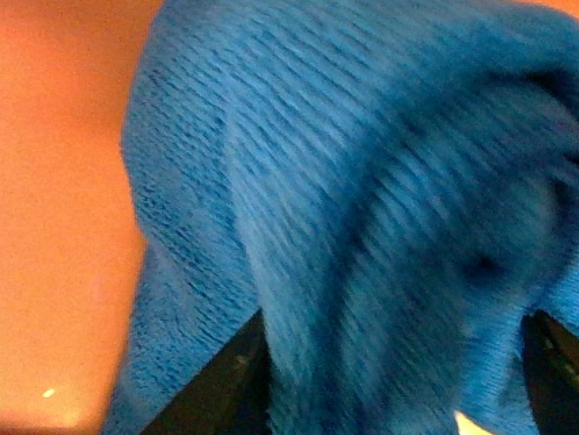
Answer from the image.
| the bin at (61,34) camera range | 6.7 inches |
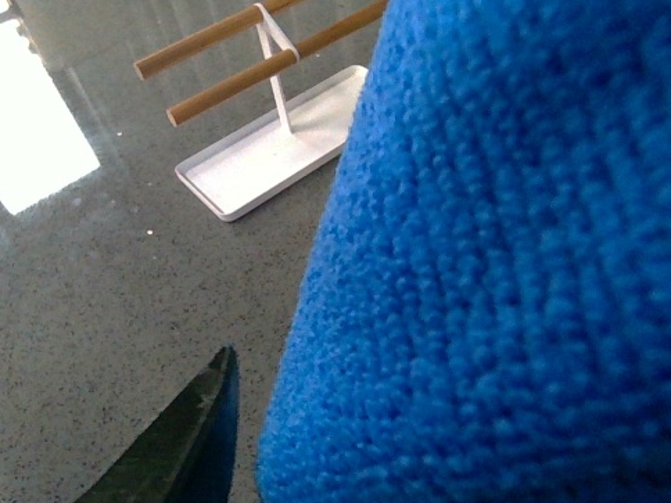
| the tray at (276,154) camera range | 22.1 inches |
